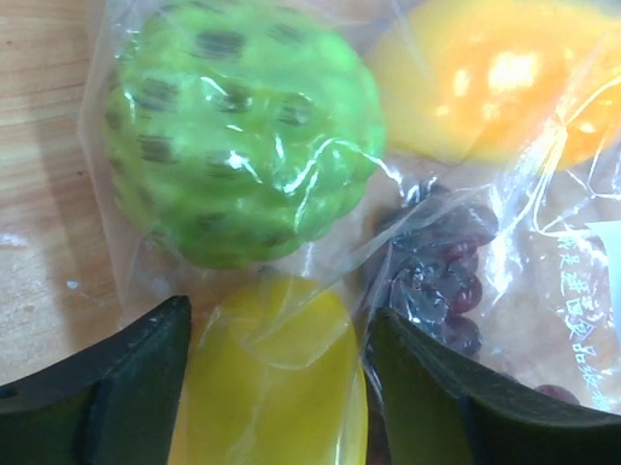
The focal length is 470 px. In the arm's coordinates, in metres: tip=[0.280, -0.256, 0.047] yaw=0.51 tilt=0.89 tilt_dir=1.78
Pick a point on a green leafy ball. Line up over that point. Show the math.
Green leafy ball: pixel (240, 129)
Going straight down, the gripper lands at: (281, 313)
Gap right in the image ~ -0.021 m
Gap up in the image ~ 0.051 m
Image right, in the arm's axes = (cos(yaw), sin(yaw)) = (cos(0.51), sin(0.51)) = (0.873, 0.488)
Image up, in the arm's axes = (-sin(yaw), cos(yaw)) = (-0.488, 0.873)
Move = gap right * image right + gap up * image up = -0.021 * (0.873, 0.488) + 0.051 * (-0.488, 0.873) = (-0.043, 0.034) m
Goal = tip + move = (0.280, -0.256) + (-0.043, 0.034) = (0.237, -0.222) m
Length of the move = sqrt((-0.043)**2 + 0.034**2) = 0.055 m
Lined up already (within 0.02 m)? 0.055 >= 0.02, so no
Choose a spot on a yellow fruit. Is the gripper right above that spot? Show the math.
Yellow fruit: pixel (270, 421)
Going straight down, the gripper lands at: (281, 313)
Gap right in the image ~ -0.009 m
Gap up in the image ~ -0.027 m
Image right, in the arm's axes = (cos(yaw), sin(yaw)) = (cos(0.51), sin(0.51)) = (0.873, 0.488)
Image up, in the arm's axes = (-sin(yaw), cos(yaw)) = (-0.488, 0.873)
Move = gap right * image right + gap up * image up = -0.009 * (0.873, 0.488) + (-0.027) * (-0.488, 0.873) = (0.005, -0.028) m
Goal = tip + move = (0.280, -0.256) + (0.005, -0.028) = (0.285, -0.284) m
Length of the move = sqrt(0.005**2 + (-0.028)**2) = 0.028 m
Lined up (within 0.02 m)? 0.028 >= 0.02, so no
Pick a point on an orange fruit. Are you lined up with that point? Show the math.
Orange fruit: pixel (505, 76)
Going straight down, the gripper lands at: (281, 313)
Gap right in the image ~ 0.068 m
Gap up in the image ~ 0.078 m
Image right, in the arm's axes = (cos(yaw), sin(yaw)) = (cos(0.51), sin(0.51)) = (0.873, 0.488)
Image up, in the arm's axes = (-sin(yaw), cos(yaw)) = (-0.488, 0.873)
Move = gap right * image right + gap up * image up = 0.068 * (0.873, 0.488) + 0.078 * (-0.488, 0.873) = (0.021, 0.101) m
Goal = tip + move = (0.280, -0.256) + (0.021, 0.101) = (0.301, -0.155) m
Length of the move = sqrt(0.021**2 + 0.101**2) = 0.103 m
Lined up (within 0.02 m)? 0.103 >= 0.02, so no
